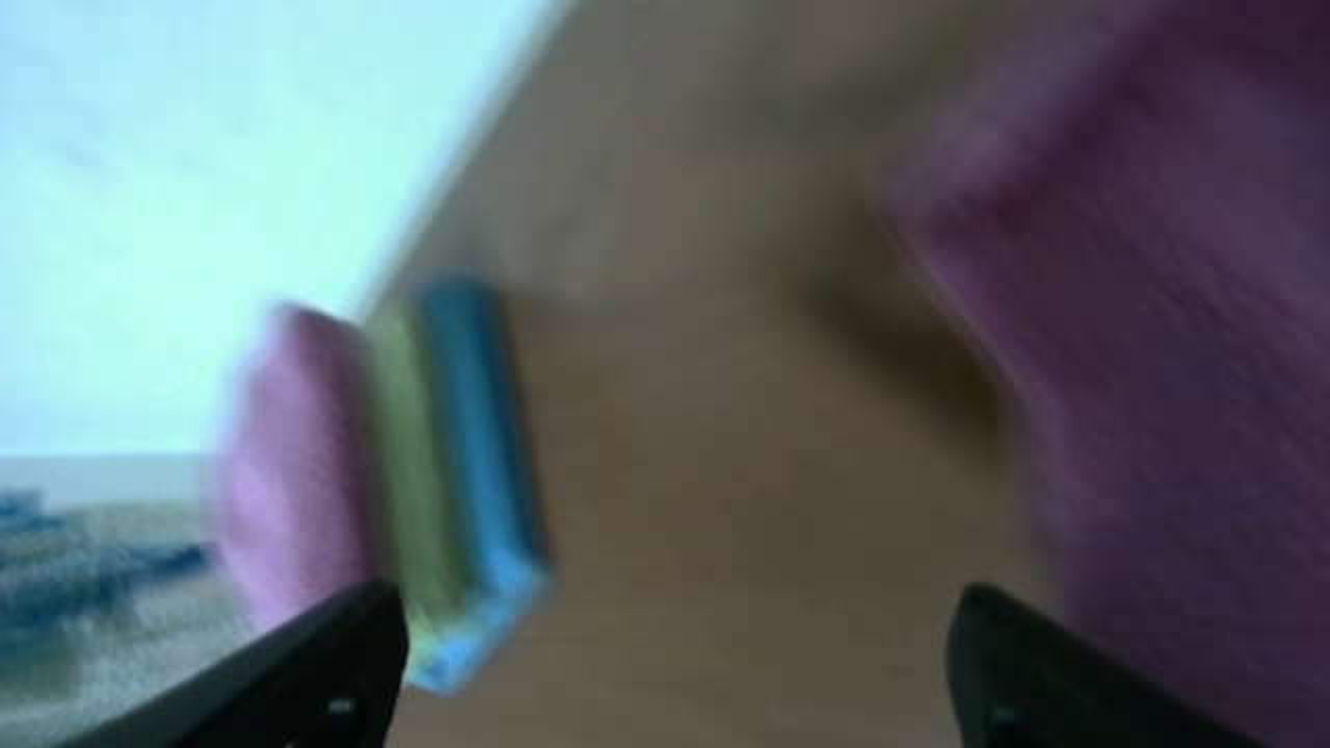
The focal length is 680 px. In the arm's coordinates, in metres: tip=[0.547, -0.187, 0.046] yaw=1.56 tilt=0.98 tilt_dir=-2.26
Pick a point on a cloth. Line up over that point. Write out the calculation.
Cloth: at (1110, 206)
Where the gripper would land: (859, 571)
Error right in the picture: about 0.045 m
Error up in the picture: about 0.058 m
Picture right, in the arm's axes = (cos(yaw), sin(yaw)) = (cos(1.56), sin(1.56)) = (0.011, 1.000)
Picture up, in the arm's axes = (-sin(yaw), cos(yaw)) = (-1.000, 0.011)
Move = error right * picture right + error up * picture up = 0.045 * (0.011, 1.000) + 0.058 * (-1.000, 0.011) = (-0.058, 0.046) m
New position = tip + move = (0.547, -0.187) + (-0.058, 0.046) = (0.489, -0.141) m
Distance to move = sqrt((-0.058)^2 + 0.046^2) = 0.074 m
Lined up before the move (within 0.02 m)? 0.074 >= 0.02, so no
